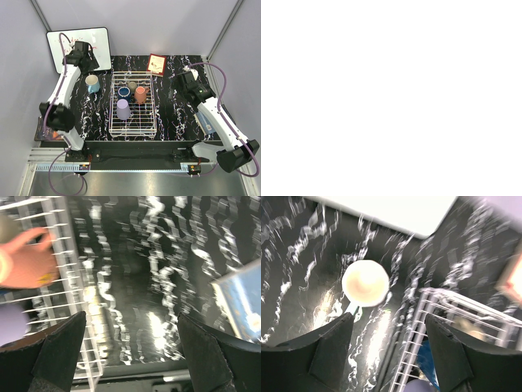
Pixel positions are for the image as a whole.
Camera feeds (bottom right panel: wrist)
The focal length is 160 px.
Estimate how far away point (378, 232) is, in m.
0.391
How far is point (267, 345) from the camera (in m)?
0.358
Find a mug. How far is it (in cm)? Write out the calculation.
Position in the image: (365, 283)
Edge pixels: (341, 283), (388, 283)
Apparent size = 388 - 341 = 47 px
True size ≈ 8.2 cm
Depth = focal length * true size / apparent size = 160 * 8.2 / 47 = 27.9 cm
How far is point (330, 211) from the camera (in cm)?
36.8
